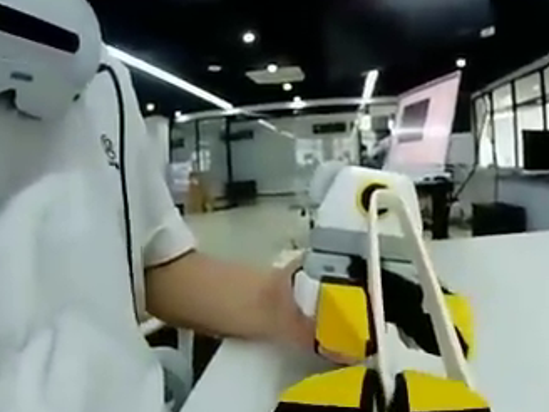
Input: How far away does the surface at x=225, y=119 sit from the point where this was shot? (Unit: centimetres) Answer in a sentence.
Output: The camera is 535.3 cm from the surface at x=225, y=119.
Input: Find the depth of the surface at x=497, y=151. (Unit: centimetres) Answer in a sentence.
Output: That's 482.5 cm.
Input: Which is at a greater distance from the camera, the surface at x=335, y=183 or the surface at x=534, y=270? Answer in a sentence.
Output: I'd go with the surface at x=534, y=270.
